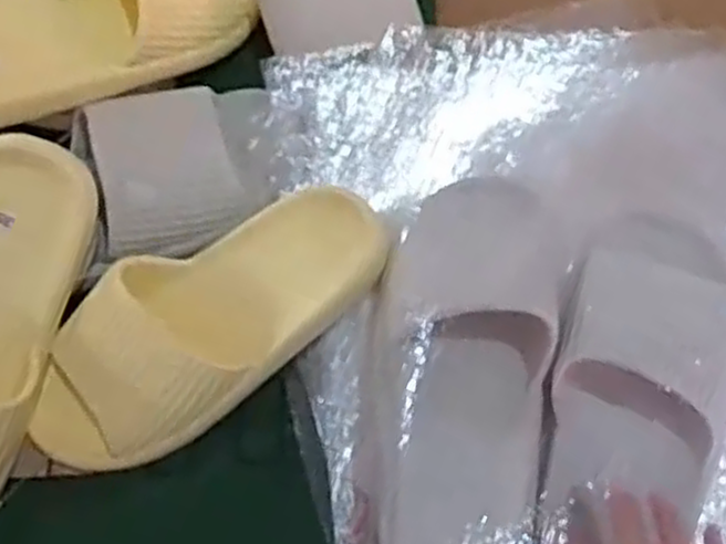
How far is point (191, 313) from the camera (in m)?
0.508
